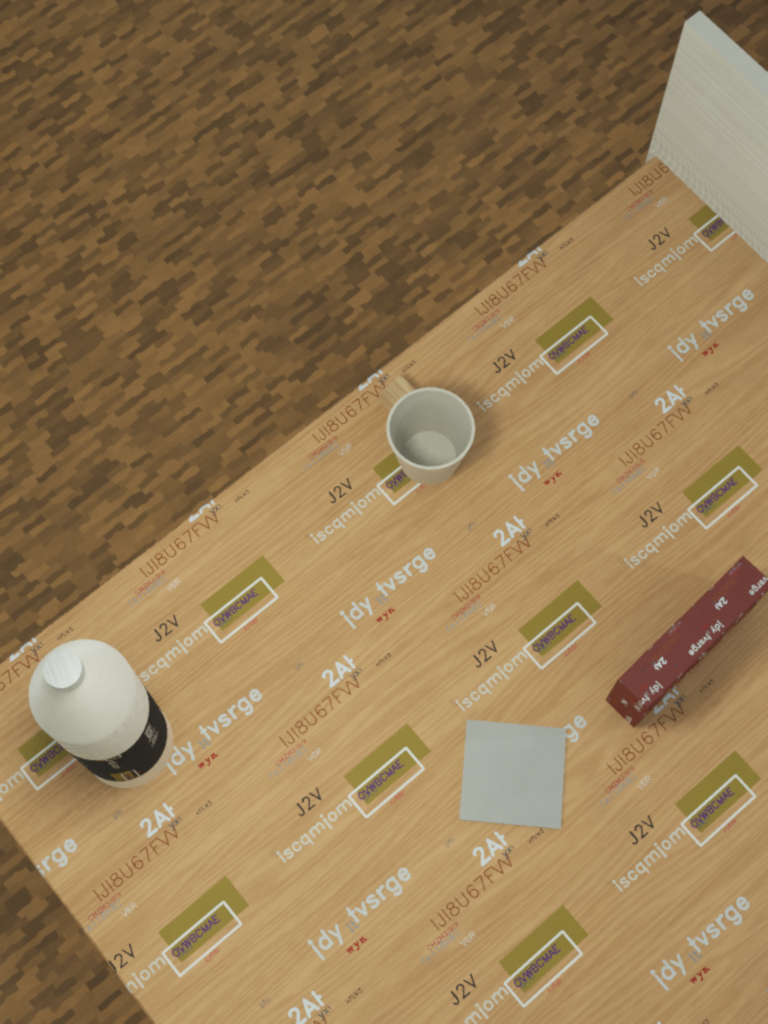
Relative to the camera, the bottle at [101, 713] sits at a depth of one hundred twenty-five centimetres.
Relative to the camera, the box at [688, 641] sits at a depth of one hundred forty-three centimetres.
Relative to the camera, the cup at [430, 433] sits at a depth of one hundred fifty-nine centimetres.
